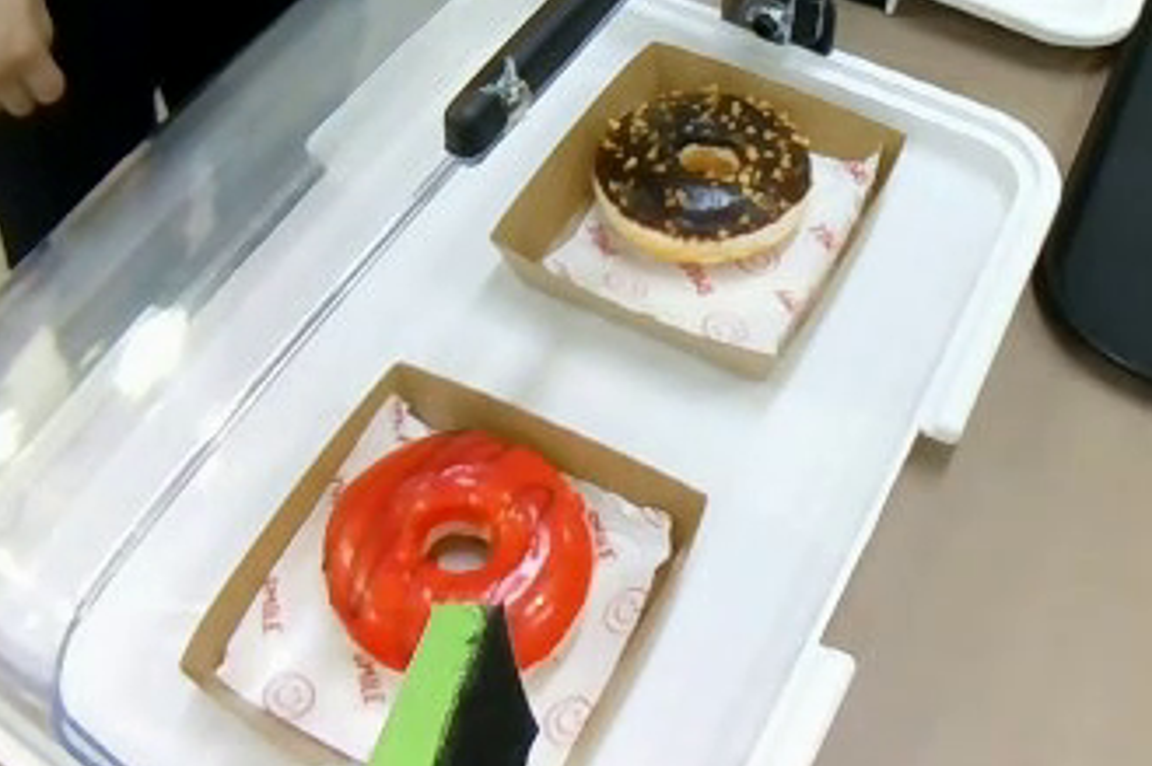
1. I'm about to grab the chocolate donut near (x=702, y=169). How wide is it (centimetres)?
9.3
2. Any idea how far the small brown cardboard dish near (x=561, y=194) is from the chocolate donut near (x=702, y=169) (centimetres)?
6.1
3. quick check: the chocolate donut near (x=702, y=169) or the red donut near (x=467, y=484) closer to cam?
red donut
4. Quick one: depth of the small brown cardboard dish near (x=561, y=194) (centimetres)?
52.8
